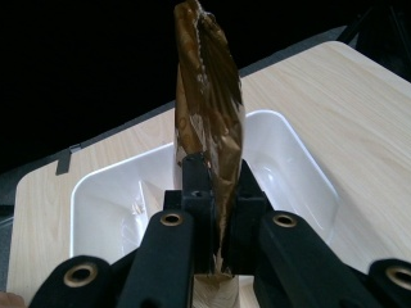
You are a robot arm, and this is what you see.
depth at the point at <367, 175> (inches) = 13
measured depth of the white bin seen at <302, 168> (inches) = 11
the point at <289, 105> depth (inches) = 17
direct distance the point at <289, 105>–the white bin seen at <302, 168> (inches) = 7
distant one of the point at <70, 150>, the point at <172, 227> = point at <70, 150>
